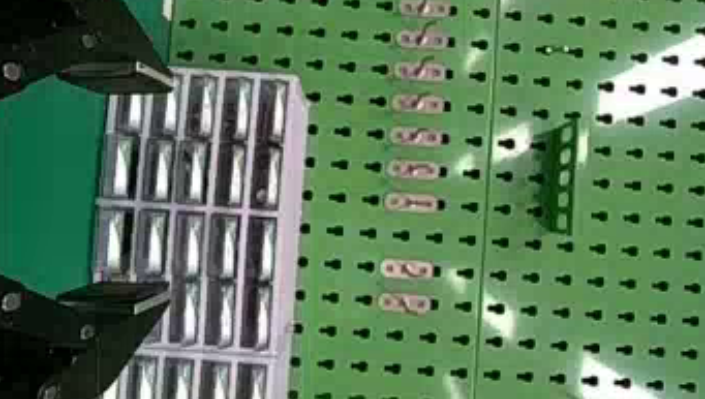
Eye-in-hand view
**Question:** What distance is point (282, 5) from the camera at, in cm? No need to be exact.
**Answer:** Approximately 76cm.

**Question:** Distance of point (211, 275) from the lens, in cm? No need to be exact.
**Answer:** About 58cm from the camera.

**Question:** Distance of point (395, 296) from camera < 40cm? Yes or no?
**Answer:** No.

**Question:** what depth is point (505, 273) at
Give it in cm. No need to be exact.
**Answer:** Depth: 76cm.

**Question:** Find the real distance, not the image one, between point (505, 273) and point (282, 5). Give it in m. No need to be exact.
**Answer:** Estimated: 0.60m.

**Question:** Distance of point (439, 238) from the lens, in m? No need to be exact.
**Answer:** It's roughly 0.77m from the lens.

